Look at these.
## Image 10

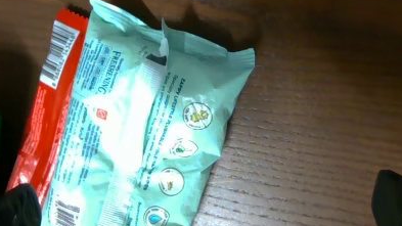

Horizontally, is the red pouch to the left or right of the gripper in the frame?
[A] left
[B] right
[A] left
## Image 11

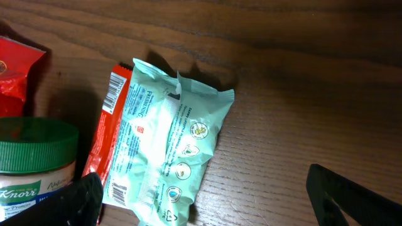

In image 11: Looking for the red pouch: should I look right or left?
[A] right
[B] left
[B] left
